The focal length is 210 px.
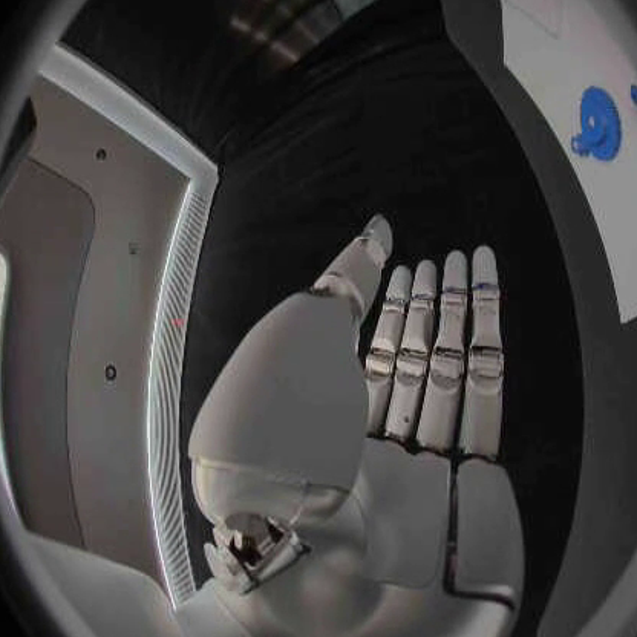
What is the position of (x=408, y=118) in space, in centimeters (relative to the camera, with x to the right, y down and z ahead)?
(32.0, -60.4, 58.9)

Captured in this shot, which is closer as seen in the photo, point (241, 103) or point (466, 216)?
point (466, 216)

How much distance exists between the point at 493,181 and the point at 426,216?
0.751 ft

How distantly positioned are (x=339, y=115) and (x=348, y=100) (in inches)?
3.57

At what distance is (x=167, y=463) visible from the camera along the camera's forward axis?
3.304 ft

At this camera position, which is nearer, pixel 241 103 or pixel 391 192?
pixel 391 192

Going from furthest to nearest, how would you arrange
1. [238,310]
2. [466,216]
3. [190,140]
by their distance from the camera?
[190,140]
[238,310]
[466,216]

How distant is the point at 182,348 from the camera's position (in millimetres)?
1197

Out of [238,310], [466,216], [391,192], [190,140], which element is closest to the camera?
[466,216]

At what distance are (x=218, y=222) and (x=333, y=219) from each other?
0.91 meters

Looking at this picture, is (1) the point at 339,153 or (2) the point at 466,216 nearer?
(2) the point at 466,216

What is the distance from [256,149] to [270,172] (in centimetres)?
32.7

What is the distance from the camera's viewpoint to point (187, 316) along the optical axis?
123.7 centimetres

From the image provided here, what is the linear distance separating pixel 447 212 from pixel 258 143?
1.23 metres

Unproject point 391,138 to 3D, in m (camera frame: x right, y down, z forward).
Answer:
(0.255, -0.533, 0.621)

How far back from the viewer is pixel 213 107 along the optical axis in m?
1.08

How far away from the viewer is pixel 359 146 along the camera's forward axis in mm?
698

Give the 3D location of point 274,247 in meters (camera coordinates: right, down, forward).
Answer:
(-0.189, -0.241, 0.858)

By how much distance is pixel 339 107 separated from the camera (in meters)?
0.80

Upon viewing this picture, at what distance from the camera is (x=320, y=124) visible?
0.85 metres

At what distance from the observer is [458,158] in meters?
0.47

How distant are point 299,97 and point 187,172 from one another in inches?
35.09

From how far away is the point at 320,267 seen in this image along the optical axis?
70.3 centimetres
